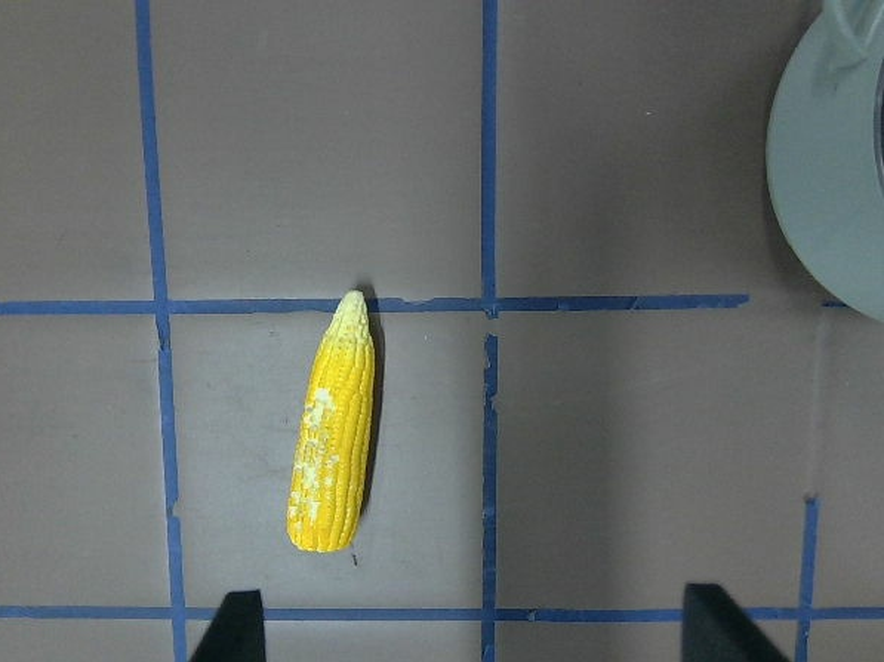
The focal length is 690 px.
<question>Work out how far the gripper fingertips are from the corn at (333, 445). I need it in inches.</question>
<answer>12.3 inches</answer>
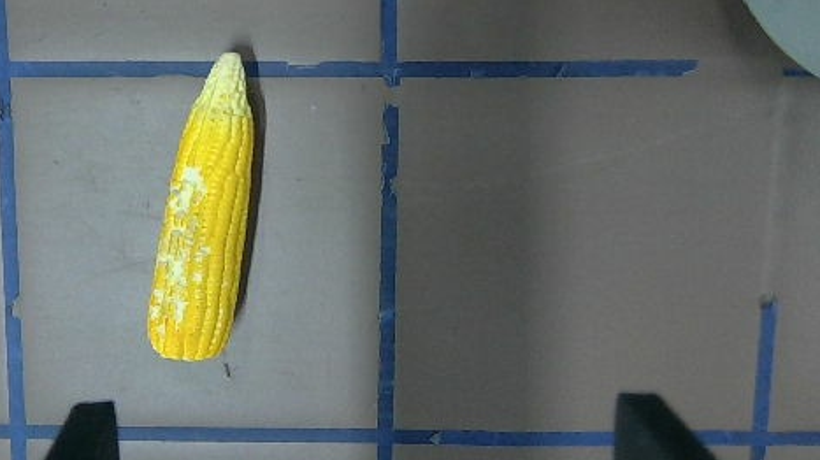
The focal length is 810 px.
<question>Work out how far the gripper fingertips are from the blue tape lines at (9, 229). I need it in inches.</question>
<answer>16.0 inches</answer>
